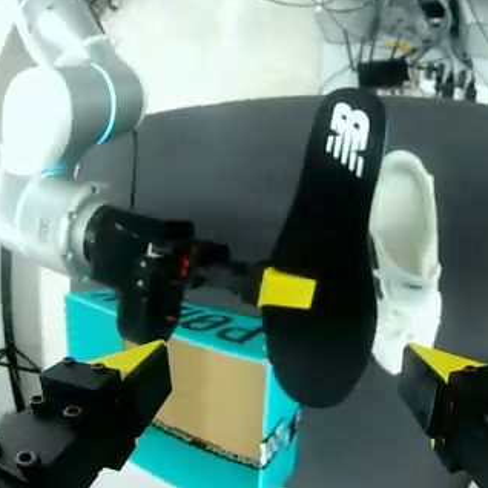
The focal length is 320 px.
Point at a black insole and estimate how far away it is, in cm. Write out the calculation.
Location: (319, 347)
Opposite edges: (277, 244), (369, 249)
Span in the image = √((369 − 277)² + (249 − 244)²) = 92 px
Real span ≈ 6.7 cm
Distance from the camera = focal length × real span / span in the image = 320 × 6.7 / 92 = 23.3 cm
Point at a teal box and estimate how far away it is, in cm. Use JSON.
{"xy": [220, 441], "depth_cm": 50.7}
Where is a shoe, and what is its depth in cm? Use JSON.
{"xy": [404, 203], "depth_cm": 37.2}
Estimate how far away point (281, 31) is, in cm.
140.4
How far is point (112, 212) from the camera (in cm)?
23.2
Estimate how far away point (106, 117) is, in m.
0.28
